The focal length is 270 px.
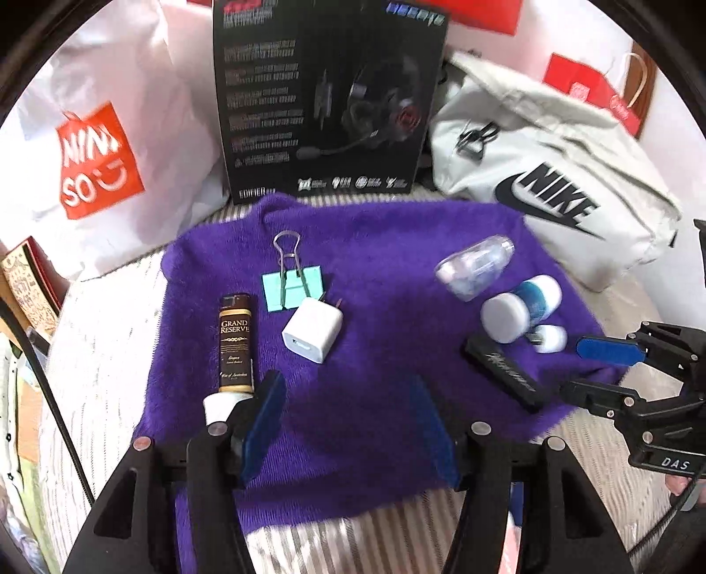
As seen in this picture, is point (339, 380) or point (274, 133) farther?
point (274, 133)

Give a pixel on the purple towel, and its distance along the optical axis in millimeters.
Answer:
[388,273], 215 millimeters

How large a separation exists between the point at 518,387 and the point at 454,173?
0.782ft

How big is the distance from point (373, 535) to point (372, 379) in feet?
0.325

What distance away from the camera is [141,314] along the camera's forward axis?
0.595 feet

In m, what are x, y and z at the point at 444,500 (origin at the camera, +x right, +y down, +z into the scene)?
(0.057, 0.116, 0.125)

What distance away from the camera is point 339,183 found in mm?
272

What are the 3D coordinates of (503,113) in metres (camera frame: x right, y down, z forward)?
(0.164, -0.205, 0.199)

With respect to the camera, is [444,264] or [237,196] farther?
[237,196]

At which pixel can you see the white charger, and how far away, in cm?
[313, 328], 15.4 cm

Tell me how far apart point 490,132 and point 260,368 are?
0.319 metres

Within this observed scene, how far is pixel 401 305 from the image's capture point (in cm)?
19.8

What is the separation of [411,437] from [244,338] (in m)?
0.120

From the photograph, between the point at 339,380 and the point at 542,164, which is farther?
the point at 542,164

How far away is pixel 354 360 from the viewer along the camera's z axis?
17.2 centimetres

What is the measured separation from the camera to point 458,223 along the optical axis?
9.45 inches

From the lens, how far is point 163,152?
0.486 feet

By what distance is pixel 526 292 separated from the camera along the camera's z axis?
174 millimetres

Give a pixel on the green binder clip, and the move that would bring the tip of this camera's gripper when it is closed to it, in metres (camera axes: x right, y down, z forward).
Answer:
(291, 284), offset (-0.039, -0.050, 0.052)

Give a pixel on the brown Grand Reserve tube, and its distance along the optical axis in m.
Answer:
[236,345], 0.160 m

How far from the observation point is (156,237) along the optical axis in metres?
0.203
